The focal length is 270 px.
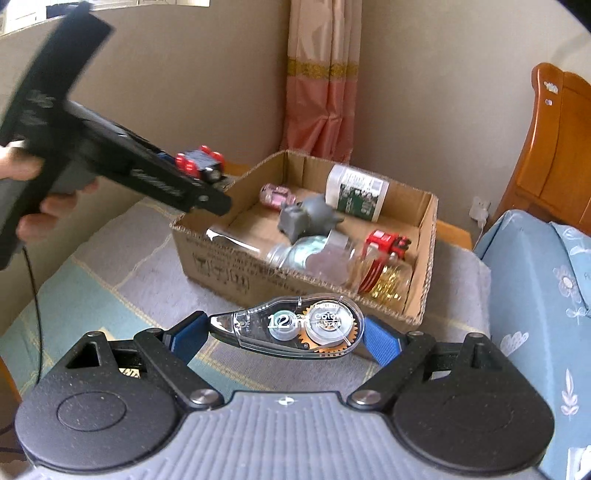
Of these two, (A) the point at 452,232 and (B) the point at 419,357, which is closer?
(B) the point at 419,357

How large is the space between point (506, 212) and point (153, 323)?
1119 mm

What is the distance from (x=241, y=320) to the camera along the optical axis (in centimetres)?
13.6

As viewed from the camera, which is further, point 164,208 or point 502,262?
point 502,262

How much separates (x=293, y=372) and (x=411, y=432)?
21.4 centimetres

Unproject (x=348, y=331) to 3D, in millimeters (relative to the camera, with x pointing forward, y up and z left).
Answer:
(132, -39, -31)

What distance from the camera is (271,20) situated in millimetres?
601

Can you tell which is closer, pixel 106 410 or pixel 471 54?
pixel 106 410

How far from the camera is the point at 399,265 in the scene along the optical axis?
28.6 cm

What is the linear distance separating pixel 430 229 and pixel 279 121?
80.0 cm

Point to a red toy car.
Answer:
(386, 241)

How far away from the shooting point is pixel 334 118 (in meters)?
0.810

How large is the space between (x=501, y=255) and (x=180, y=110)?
1.037 meters

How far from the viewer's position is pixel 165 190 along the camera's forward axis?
0.486 ft

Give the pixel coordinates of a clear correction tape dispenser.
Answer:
(295, 326)

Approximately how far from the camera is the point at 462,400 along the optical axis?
1.89 inches

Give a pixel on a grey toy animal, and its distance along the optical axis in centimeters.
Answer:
(306,217), 32.2 centimeters

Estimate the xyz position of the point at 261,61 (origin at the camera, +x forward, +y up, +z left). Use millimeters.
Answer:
(668, 570, 77)

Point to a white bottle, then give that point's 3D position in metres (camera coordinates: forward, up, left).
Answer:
(357, 192), at (0.360, 0.084, -0.095)

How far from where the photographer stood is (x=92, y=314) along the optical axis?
0.869ft

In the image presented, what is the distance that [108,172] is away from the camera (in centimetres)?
12.2
